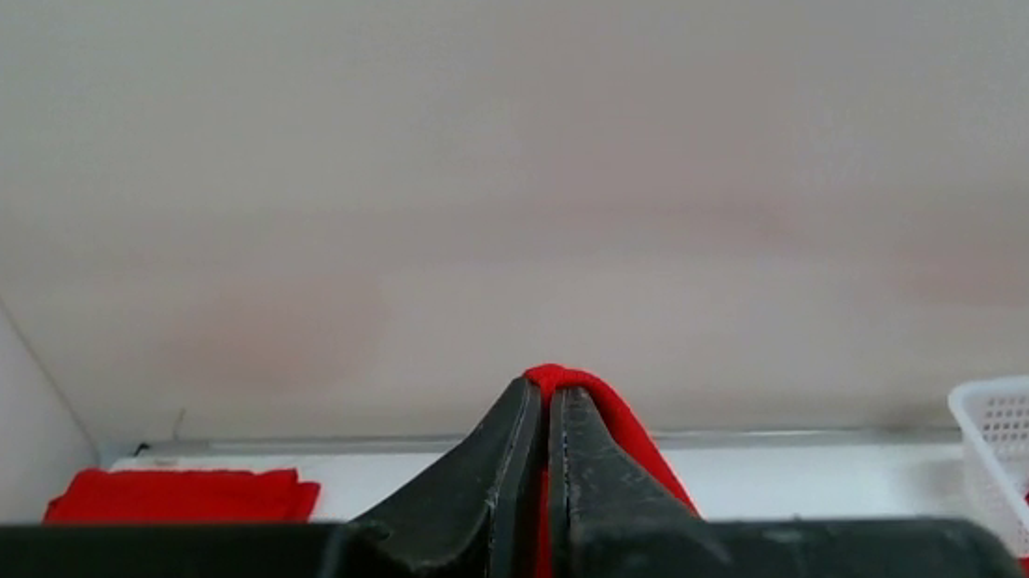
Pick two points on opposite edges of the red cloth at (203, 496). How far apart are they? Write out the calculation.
Actual size: about 24.7 cm
Edges: (60, 496), (315, 496)
Size in the image = 315 - 60 = 255 px
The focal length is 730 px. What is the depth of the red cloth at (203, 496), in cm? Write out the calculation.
Distance = focal length * actual size / size in the image = 730 * 24.7 / 255 = 70.7 cm
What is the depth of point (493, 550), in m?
0.073
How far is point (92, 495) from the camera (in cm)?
71.7
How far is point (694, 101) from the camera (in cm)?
61.4
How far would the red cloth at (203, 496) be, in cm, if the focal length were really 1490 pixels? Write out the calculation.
Distance = focal length * actual size / size in the image = 1490 * 24.7 / 255 = 144.3 cm
